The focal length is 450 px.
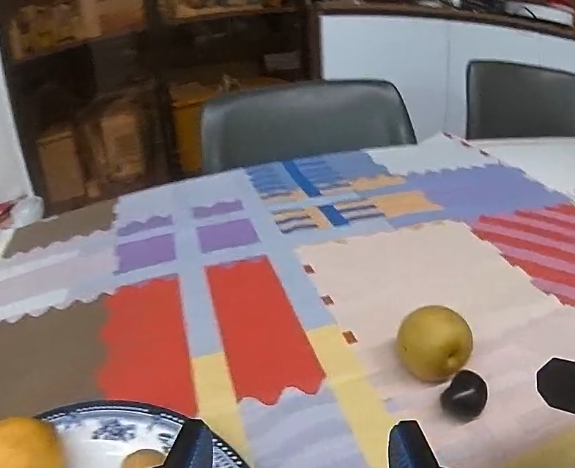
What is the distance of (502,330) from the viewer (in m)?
0.304

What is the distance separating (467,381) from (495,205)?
0.325 metres

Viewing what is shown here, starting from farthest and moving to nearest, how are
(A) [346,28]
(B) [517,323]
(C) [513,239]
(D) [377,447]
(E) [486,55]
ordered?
(E) [486,55]
(A) [346,28]
(C) [513,239]
(B) [517,323]
(D) [377,447]

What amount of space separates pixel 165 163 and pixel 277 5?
548mm

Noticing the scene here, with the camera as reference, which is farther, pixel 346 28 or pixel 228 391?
pixel 346 28

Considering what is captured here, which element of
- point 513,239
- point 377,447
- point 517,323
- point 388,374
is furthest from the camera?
point 513,239

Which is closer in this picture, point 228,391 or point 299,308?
point 228,391

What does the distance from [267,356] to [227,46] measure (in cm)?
114.1

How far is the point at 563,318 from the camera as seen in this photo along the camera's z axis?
31.0 cm

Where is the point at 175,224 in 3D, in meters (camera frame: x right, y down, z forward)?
(-0.127, -0.013, 0.503)

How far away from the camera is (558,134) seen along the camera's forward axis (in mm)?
894

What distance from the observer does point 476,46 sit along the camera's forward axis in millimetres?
1182

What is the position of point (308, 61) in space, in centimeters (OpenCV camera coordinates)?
(5.3, -48.1, 119.1)

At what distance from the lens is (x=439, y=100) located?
4.031 ft

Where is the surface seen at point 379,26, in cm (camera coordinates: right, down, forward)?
(23.3, -55.8, 109.3)

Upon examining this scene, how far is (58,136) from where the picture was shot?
1.141 m

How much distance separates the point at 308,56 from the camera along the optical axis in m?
1.182

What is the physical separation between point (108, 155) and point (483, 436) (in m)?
1.253

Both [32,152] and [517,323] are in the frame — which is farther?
[32,152]

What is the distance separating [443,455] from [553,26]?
1.519 metres

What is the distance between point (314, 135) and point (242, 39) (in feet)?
2.291

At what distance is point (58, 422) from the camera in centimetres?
23.8

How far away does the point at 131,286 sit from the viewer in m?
0.393
